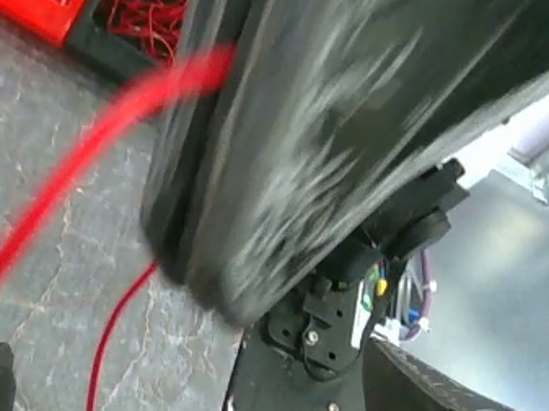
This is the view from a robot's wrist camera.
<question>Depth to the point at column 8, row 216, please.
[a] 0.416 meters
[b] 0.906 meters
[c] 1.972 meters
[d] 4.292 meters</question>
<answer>[a]</answer>
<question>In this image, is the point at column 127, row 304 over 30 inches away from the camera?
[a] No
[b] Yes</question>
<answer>[a]</answer>
